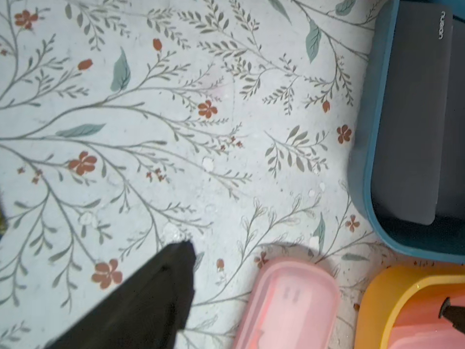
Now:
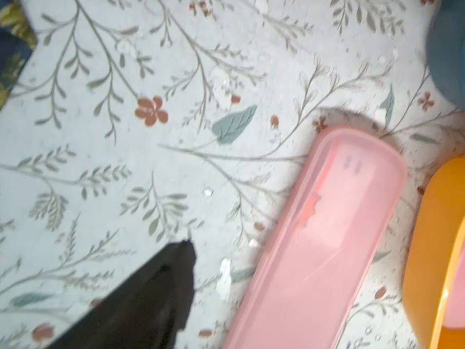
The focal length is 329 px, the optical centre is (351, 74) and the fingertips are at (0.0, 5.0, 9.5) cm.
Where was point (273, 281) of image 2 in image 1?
out of view
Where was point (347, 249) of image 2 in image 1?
out of view
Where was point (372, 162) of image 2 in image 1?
[308, 288]
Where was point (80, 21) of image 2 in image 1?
[49, 202]
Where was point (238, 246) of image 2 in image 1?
out of view
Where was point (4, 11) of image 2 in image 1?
out of view
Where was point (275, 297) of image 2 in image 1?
out of view
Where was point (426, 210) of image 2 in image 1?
[361, 326]
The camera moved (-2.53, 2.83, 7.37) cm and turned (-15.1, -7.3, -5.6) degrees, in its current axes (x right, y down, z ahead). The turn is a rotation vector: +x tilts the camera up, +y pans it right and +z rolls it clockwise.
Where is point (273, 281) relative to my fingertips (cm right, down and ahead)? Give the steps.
Same point in image 1: out of view, so can't triangulate
Estimated depth ≈ 22.3 cm
Right of the camera ≈ -5.3 cm
Down from the camera ≈ 13.2 cm
Offset = (right, down, depth) - fingertips = (-5.3, 13.2, 22.3) - (0.0, 5.0, 9.5) = (-5.3, 8.2, 12.8) cm
Between the fingers? no
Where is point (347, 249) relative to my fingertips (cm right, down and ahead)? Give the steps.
Same point in image 1: out of view, so can't triangulate
Estimated depth ≈ 23.6 cm
Right of the camera ≈ -0.3 cm
Down from the camera ≈ 11.8 cm
Offset = (right, down, depth) - fingertips = (-0.3, 11.8, 23.6) - (0.0, 5.0, 9.5) = (-0.3, 6.8, 14.1) cm
Between the fingers? no
